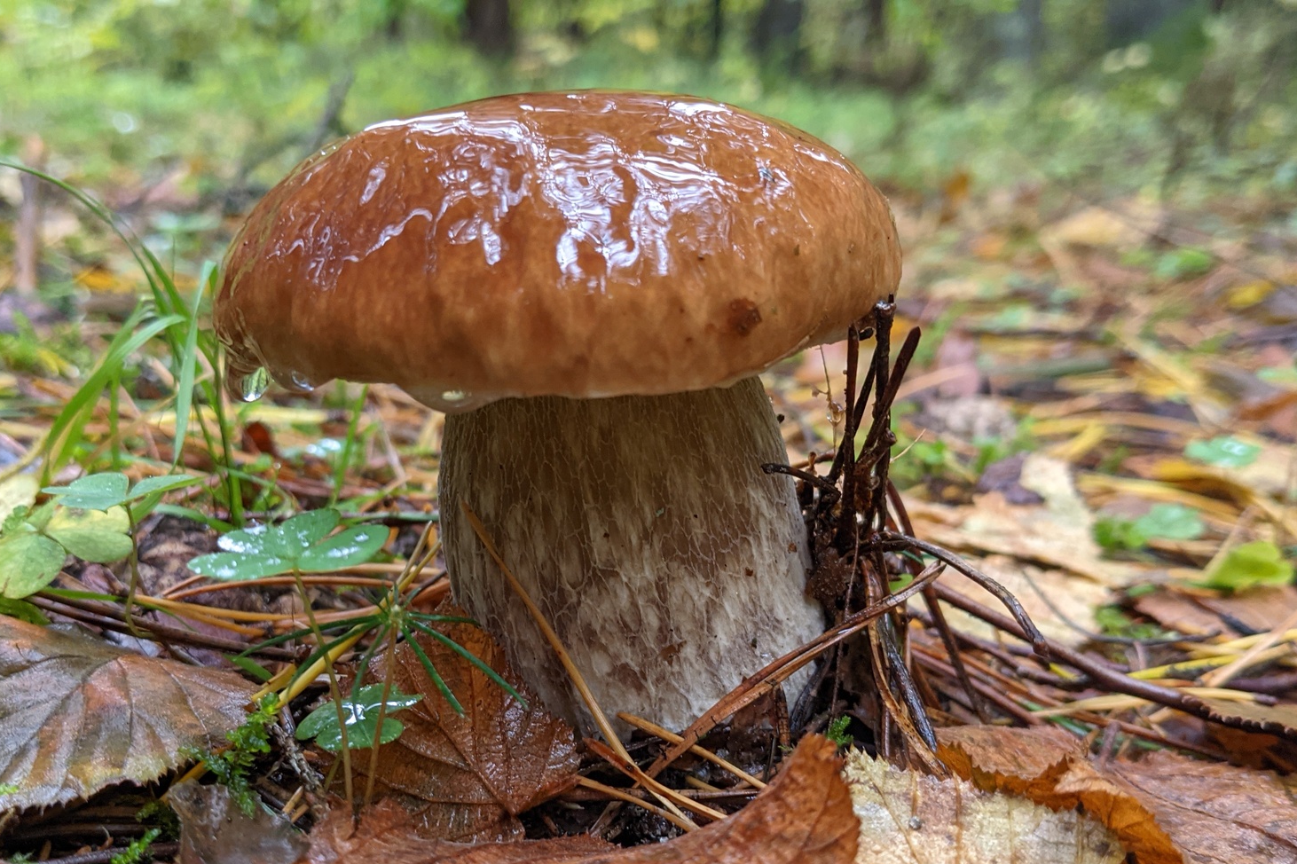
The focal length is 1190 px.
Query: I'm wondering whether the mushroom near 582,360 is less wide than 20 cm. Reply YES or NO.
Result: YES.
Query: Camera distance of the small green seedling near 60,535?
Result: 17.3 cm.
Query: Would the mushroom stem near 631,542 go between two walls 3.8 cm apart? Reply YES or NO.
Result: NO.
